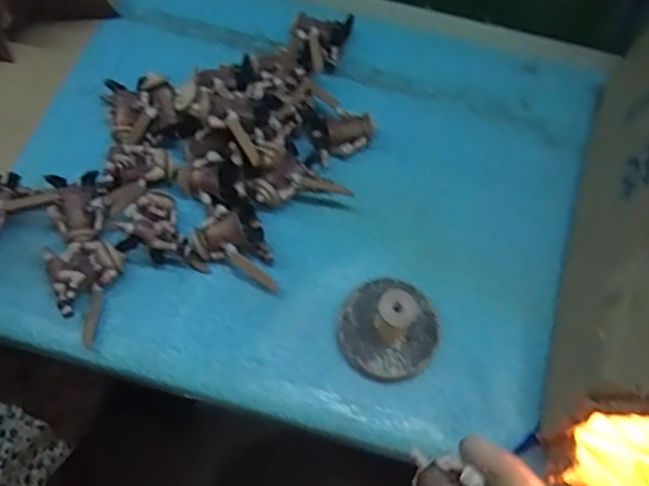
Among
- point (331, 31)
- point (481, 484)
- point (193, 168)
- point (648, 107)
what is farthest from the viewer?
point (331, 31)

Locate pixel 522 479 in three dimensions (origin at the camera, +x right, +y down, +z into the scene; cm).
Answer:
(10.7, 12.8, 30.9)

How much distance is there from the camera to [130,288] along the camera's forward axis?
1.516 ft

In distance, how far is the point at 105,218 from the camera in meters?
0.468

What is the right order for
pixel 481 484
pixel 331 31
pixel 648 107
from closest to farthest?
pixel 481 484 < pixel 648 107 < pixel 331 31

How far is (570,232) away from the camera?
479mm

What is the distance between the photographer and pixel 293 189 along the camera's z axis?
48.3 cm

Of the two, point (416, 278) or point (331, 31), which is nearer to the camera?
point (416, 278)

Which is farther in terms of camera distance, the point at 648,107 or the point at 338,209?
the point at 338,209

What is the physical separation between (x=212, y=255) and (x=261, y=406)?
0.125 m

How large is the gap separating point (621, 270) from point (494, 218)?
0.131 m

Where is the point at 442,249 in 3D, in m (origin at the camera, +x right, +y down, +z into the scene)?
(0.099, 0.005, 0.481)

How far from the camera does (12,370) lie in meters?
0.582

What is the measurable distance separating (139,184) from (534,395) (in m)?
0.358

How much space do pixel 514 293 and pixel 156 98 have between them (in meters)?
0.344

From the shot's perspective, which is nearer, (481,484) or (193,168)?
(481,484)

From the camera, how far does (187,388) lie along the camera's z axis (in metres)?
0.434

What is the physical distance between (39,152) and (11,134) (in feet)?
0.236

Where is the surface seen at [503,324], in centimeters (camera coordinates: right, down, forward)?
(14.3, 6.6, 45.8)

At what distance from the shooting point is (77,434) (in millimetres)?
652

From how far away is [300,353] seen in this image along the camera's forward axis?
44.1 cm

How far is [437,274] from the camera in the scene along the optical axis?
0.474m

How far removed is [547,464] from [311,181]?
278 mm
